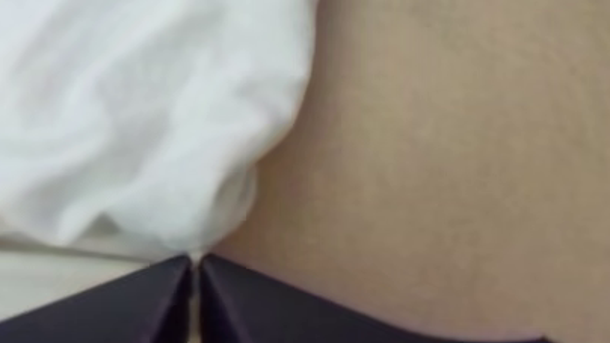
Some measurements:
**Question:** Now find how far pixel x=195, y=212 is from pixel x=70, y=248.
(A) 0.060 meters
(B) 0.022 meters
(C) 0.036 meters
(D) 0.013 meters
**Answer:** (C) 0.036 meters

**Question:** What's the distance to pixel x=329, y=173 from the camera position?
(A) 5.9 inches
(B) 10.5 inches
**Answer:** (A) 5.9 inches

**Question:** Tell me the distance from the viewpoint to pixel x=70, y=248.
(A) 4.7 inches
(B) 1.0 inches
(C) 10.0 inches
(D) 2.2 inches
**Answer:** (A) 4.7 inches

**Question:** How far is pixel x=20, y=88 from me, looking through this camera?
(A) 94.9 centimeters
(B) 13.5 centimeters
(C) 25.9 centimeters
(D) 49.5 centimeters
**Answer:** (B) 13.5 centimeters

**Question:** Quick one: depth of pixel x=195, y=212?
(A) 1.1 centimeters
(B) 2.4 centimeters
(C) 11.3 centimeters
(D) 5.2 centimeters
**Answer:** (C) 11.3 centimeters

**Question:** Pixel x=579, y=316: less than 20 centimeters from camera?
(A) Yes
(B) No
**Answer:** (A) Yes

